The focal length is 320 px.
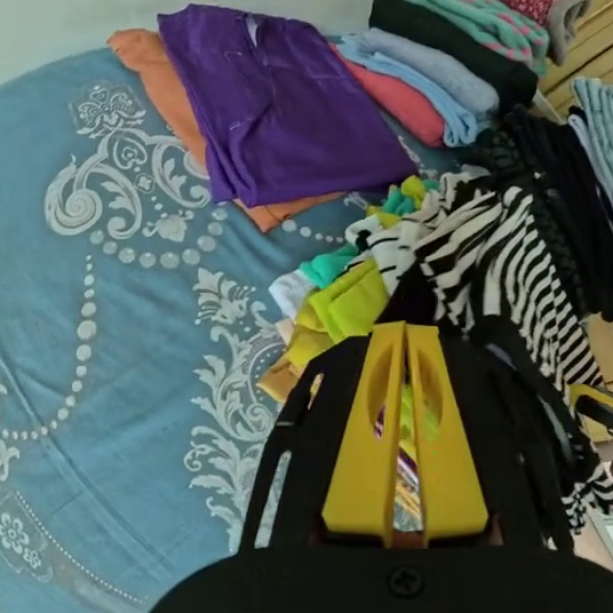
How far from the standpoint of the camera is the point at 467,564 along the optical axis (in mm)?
40

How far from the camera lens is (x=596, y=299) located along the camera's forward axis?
586 millimetres

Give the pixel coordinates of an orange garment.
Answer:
(156,72)

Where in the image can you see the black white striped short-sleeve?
(493, 261)

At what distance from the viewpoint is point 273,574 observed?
0.05 m

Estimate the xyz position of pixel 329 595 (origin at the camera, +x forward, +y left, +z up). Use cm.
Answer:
(4.2, 0.0, -5.0)

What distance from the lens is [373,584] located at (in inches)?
1.65

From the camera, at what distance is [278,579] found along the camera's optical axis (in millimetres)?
46

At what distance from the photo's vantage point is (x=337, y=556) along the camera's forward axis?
0.05 metres

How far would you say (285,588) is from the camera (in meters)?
0.04

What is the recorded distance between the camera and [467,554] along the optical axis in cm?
4.1

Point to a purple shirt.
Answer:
[287, 101]

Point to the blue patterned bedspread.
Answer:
(24, 329)
